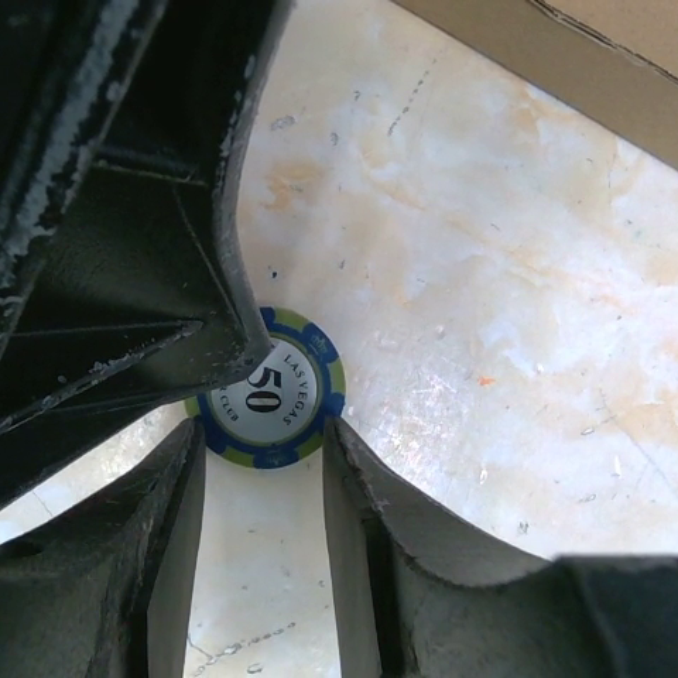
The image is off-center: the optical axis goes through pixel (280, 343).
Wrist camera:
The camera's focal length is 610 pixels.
Query: The camera defines the axes x forward, y right, z down. What's the position of the blue poker chip relative to it in millimeters?
Result: (150, -5, 18)
